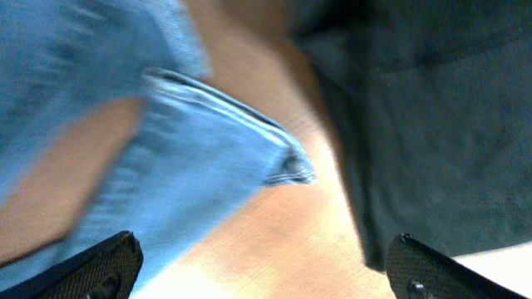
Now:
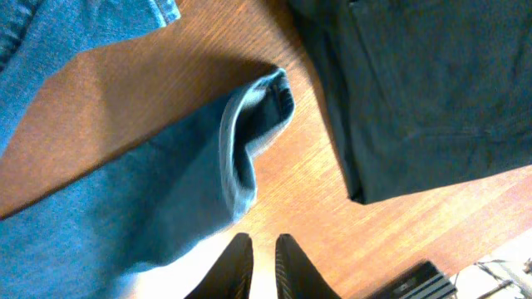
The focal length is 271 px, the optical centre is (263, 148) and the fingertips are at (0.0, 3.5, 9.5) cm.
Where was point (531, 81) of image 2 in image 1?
out of view
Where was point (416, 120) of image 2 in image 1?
[440, 186]
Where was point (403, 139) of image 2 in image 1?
[426, 205]
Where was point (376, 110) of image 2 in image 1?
[399, 174]
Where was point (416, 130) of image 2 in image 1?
[440, 196]
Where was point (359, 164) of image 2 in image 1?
[377, 228]
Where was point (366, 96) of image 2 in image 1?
[390, 161]
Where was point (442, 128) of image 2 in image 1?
[468, 195]
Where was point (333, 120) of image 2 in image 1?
[352, 181]
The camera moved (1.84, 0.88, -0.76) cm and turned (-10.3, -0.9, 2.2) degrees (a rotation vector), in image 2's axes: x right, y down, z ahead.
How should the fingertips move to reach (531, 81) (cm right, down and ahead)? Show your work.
In image 1: out of view, so can't triangulate
Depth ≈ 17.8 cm
Right of the camera ≈ 17.8 cm
Down from the camera ≈ -4.4 cm
From the fingertips = (right, down, depth) - fingertips = (17.8, -4.4, 17.8) - (0.0, 3.5, 9.5) = (17.8, -7.9, 8.3) cm
If I closed now, would that point be between the fingertips? no
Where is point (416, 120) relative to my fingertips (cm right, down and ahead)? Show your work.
In image 1: (440, 186)
Lens distortion: small
Corrected for the turn = (440, 186) rotated by (10.3, 0.9, -2.2) degrees = (445, 130)
Shift in x = 445 - 416 = 29 px
Pixels from centre = 445 - 263 = 182 px
Depth = (focal length * move right - pixels from centre * move ahead) / shift = (271 * 1.84 - 182 * (-0.76)) / 29 = (498.64 - (-138.32)) / 29 = 636.96 / 29 = 22.0 cm
Right of the camera = (x - centre x) * depth / focal length = (416 - 263) * 22.0 / 271 = 12.4 cm
Down from the camera = (y - centre y) * depth / focal length = (120 - 148) * 22.0 / 271 = -2.3 cm
From the fingertips = (right, down, depth) - fingertips = (12.4, -2.3, 22.0) - (0.0, 3.5, 9.5) = (12.4, -5.8, 12.5) cm
If I closed now, would that point be between the fingertips? no
